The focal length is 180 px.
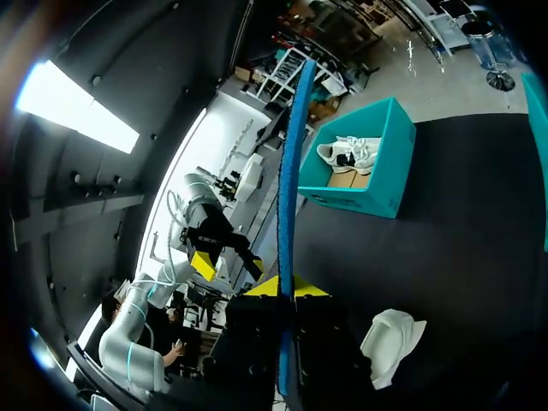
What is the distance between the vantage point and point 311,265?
59.0cm

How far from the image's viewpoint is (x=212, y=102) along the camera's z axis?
399.9 centimetres

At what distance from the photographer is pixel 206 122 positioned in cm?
403.8

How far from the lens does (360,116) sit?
1.622 feet

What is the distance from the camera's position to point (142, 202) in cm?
360.7

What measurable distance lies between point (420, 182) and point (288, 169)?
1.407 ft

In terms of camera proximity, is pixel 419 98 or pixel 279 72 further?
pixel 279 72

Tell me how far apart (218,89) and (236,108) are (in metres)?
0.817

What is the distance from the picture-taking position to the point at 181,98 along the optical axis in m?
3.486

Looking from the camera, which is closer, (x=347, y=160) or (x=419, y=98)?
(x=347, y=160)

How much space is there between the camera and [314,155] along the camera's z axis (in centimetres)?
67.7

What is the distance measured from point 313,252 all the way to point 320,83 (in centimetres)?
372.1

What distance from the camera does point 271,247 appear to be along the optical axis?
0.928 meters

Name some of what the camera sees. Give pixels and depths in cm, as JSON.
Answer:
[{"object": "shoe", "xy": [390, 339], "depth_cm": 21.4}, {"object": "insole", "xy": [292, 171], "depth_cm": 7.6}]

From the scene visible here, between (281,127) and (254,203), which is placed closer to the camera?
(254,203)

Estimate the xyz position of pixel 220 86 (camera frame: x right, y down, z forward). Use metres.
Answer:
(-1.854, -3.448, 3.851)

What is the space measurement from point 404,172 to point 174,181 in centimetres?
484.6

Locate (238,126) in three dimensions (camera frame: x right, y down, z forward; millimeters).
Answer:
(-1309, -2252, 4305)
